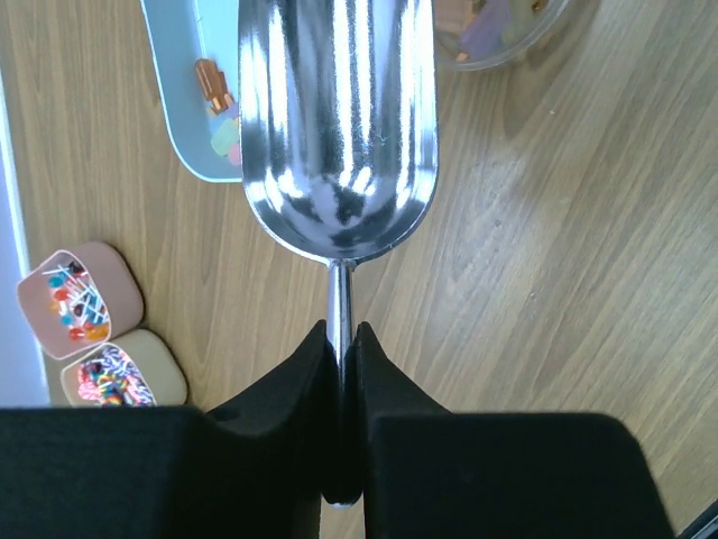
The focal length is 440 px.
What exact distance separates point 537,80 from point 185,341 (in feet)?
1.286

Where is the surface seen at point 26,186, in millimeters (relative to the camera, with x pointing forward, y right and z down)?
(507, -392, -103)

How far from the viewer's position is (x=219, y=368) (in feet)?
1.433

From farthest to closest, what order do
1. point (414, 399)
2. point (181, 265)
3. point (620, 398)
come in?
point (181, 265) → point (620, 398) → point (414, 399)

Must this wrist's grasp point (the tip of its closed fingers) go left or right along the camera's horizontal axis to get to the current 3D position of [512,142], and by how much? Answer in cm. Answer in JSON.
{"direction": "right", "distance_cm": 8.8}

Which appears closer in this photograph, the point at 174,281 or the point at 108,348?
the point at 174,281

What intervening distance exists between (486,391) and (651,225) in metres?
0.143

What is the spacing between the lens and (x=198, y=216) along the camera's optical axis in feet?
1.241

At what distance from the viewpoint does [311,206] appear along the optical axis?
125 millimetres

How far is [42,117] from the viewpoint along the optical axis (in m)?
0.446

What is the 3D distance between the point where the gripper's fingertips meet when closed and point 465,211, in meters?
0.144

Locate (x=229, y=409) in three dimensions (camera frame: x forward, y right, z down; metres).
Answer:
(0.077, -0.023, 0.024)

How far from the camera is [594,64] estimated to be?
0.208m

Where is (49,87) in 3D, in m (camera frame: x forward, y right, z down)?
(0.423, -0.304, -0.183)

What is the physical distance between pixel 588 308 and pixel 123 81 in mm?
397

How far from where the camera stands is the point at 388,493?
0.101 feet

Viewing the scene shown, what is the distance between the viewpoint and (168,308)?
44.5 centimetres

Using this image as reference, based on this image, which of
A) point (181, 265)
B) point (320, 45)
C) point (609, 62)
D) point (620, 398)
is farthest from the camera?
point (181, 265)

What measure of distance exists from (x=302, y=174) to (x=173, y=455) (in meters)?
0.100

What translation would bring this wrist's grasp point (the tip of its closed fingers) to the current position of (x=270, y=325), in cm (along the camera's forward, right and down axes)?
(22.9, -7.2, 2.4)

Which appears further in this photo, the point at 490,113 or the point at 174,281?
the point at 174,281

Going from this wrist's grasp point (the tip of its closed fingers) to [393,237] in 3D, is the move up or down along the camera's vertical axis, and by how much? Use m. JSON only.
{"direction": "up", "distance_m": 0.030}

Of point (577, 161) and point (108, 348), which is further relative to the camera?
point (108, 348)

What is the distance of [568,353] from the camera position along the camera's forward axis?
0.853 ft

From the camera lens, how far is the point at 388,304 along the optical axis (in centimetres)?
31.1

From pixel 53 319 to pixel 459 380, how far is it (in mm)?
512

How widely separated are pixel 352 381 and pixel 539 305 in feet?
0.647
